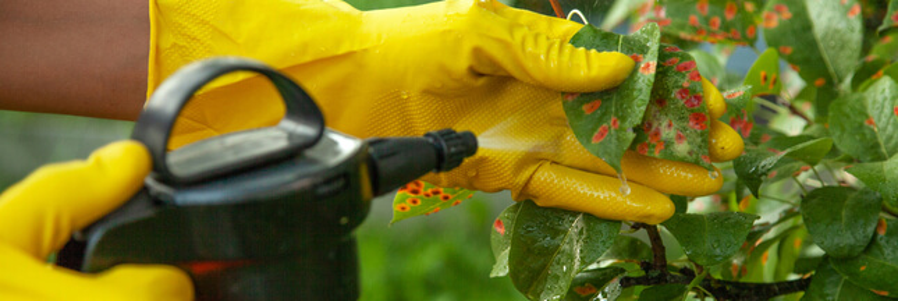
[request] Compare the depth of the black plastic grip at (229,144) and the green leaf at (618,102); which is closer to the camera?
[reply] The black plastic grip sits closer.
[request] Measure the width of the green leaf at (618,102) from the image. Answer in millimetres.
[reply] My estimate is 44 mm.
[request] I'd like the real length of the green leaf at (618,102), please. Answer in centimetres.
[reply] Looks like 7 cm.
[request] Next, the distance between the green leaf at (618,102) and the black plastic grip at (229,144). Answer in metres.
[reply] Estimated: 0.22 m.
